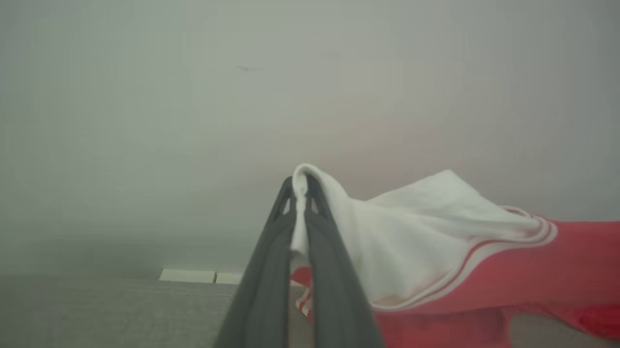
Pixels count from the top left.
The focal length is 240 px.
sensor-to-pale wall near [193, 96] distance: 24.3 centimeters
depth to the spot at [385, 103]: 24.1 centimeters
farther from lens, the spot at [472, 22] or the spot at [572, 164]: the spot at [572, 164]
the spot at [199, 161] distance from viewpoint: 28.4 centimeters
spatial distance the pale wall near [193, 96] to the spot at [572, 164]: 43.5 centimeters
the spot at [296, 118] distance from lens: 24.9 centimeters
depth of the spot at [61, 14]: 20.6 centimeters
